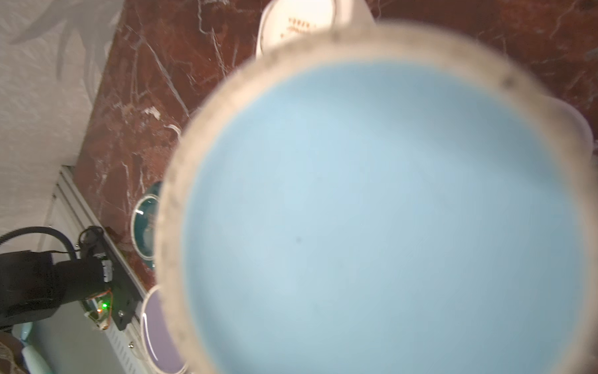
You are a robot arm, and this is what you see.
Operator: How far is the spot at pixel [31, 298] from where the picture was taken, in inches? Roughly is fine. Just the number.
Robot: 12
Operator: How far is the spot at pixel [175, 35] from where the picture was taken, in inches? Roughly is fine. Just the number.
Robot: 14
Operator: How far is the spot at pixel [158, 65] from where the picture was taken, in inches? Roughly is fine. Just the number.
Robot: 15
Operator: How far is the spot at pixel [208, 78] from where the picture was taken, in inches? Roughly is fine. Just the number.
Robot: 13
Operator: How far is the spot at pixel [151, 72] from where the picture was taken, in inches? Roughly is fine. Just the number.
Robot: 15
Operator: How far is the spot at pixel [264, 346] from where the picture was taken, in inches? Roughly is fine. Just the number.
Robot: 3
